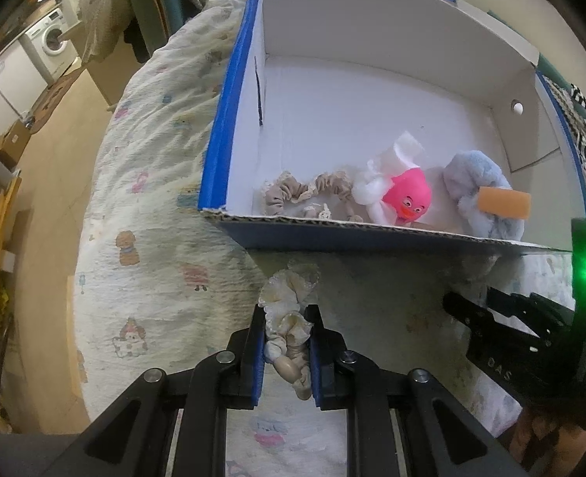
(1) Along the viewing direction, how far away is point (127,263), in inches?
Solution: That's 6 inches.
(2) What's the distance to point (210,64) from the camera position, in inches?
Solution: Roughly 9 inches.
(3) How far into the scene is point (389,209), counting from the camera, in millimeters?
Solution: 171 millimeters or so.
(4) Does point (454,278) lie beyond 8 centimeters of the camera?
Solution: yes
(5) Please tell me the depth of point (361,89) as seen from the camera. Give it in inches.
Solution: Somewhere near 8 inches.
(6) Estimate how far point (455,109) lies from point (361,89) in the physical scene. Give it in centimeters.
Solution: Close to 13 centimeters.
